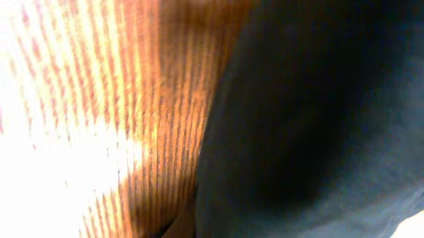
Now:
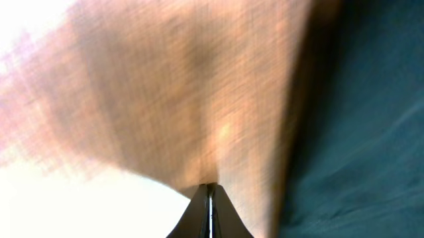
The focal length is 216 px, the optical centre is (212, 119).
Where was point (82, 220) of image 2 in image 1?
out of view
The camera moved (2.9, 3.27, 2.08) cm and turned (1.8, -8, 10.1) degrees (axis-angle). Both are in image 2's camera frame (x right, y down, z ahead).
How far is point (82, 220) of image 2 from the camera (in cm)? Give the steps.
Same point in image 1: out of view, so can't triangulate
Depth ≈ 8.6 cm
